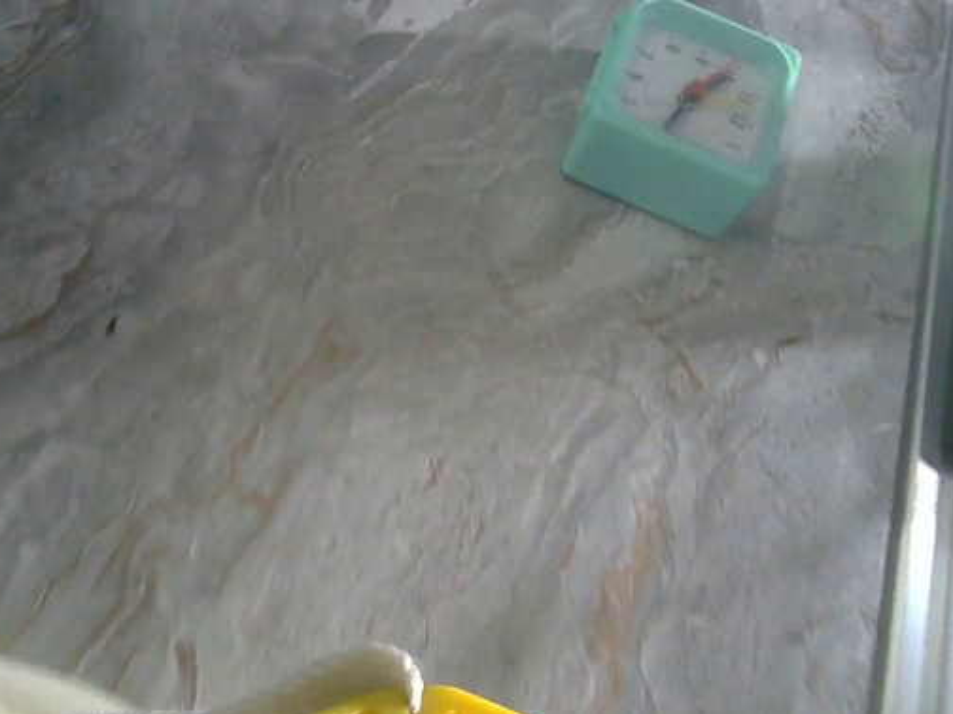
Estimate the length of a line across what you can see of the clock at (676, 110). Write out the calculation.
Real span ≈ 6.3 cm
Opposite edges: (594, 75), (778, 154)
Apparent span = sqrt((778 - 594)^2 + (154 - 75)^2) = 200 px
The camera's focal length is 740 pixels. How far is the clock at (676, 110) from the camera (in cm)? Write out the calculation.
Distance = focal length * real span / apparent span = 740 * 6.3 / 200 = 23.3 cm
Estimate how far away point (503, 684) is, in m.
0.212
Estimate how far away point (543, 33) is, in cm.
26.7
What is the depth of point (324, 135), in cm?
24.6
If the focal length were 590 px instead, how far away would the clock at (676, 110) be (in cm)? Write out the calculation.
Distance = focal length * real span / apparent span = 590 * 6.3 / 200 = 18.6 cm
